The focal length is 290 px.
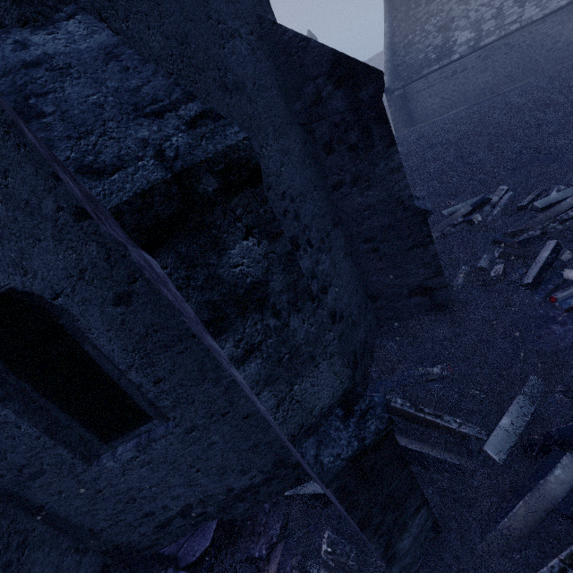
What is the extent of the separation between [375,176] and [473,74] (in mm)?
22143

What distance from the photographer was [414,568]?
2.62 metres

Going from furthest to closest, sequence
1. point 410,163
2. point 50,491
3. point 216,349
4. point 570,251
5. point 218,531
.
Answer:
point 410,163 → point 570,251 → point 218,531 → point 50,491 → point 216,349

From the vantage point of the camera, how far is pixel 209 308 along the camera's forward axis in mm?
1431

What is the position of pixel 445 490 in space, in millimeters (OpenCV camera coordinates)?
(1710, 2191, 3082)

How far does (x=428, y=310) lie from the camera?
5008 millimetres

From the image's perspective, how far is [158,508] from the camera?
3.33 meters

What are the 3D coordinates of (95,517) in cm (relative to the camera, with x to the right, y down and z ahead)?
(-214, 258, 320)

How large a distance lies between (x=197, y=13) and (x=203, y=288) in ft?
8.73

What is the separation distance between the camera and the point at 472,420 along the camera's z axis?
134 inches

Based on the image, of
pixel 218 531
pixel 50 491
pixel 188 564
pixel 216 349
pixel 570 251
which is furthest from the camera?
pixel 570 251

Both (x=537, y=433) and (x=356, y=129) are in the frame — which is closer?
(x=537, y=433)

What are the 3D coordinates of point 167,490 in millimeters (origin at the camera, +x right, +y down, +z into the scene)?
(-1341, 2302, 3238)

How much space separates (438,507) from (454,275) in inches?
162

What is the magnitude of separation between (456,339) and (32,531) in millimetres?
5710

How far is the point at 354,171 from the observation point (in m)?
3.95

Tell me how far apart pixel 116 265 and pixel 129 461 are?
2.16 metres

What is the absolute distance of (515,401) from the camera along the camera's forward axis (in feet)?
10.8

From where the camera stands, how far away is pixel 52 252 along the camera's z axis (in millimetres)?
2039

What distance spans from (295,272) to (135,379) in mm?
1925

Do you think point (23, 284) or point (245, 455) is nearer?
point (23, 284)

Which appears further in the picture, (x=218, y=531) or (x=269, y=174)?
(x=218, y=531)

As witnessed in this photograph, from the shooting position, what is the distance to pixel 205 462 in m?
3.17
